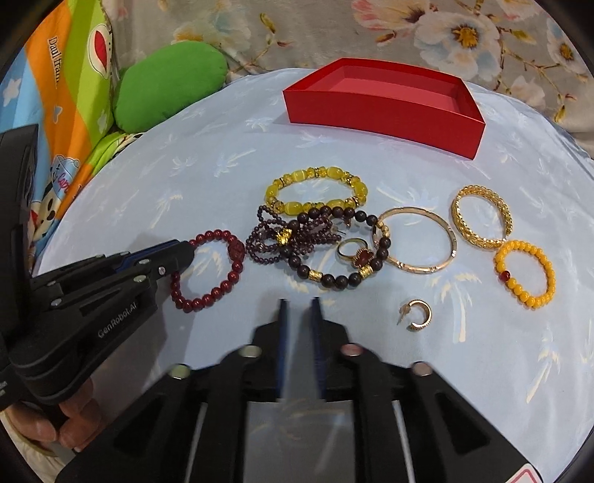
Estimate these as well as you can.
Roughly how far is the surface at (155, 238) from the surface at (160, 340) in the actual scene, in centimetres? 10.0 centimetres
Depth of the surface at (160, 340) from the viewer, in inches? 5.1 inches
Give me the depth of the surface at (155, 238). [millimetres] 186 millimetres
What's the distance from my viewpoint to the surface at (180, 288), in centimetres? 15.2 centimetres
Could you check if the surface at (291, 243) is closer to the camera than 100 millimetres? No
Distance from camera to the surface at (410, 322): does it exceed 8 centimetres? Yes
